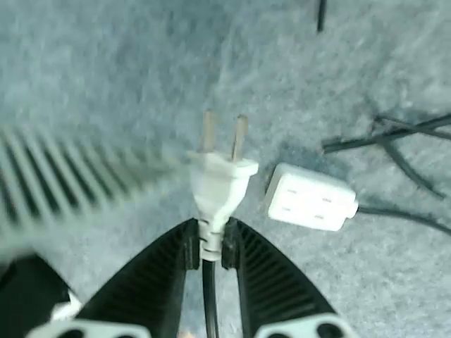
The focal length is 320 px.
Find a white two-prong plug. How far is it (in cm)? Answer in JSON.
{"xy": [221, 175], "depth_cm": 12.4}
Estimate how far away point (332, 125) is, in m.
0.188
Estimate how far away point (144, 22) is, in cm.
16.7
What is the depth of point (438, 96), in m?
0.181
